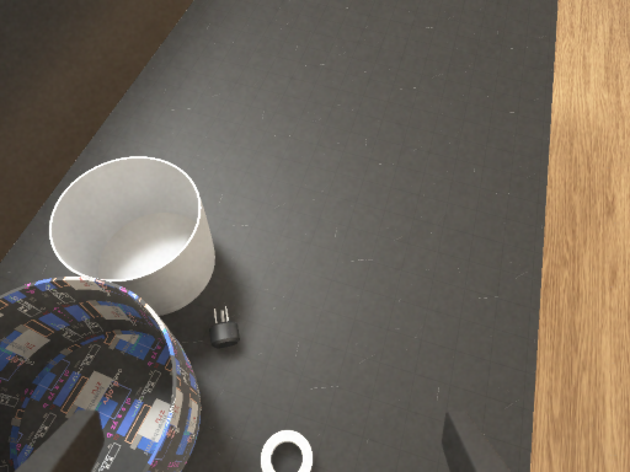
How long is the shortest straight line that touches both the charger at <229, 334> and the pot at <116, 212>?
Approximately 3.3 cm
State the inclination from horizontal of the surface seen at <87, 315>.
Approximately 87 degrees
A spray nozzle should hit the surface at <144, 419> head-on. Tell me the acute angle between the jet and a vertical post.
Approximately 0 degrees
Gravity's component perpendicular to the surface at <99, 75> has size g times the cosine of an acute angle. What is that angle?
Approximately 90 degrees
